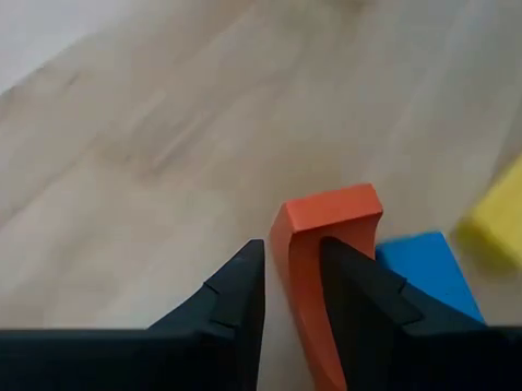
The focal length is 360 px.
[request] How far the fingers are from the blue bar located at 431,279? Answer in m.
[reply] That's about 0.044 m.
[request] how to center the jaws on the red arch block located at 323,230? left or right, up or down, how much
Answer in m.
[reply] The offset is 0.009 m to the right and 0.012 m up.
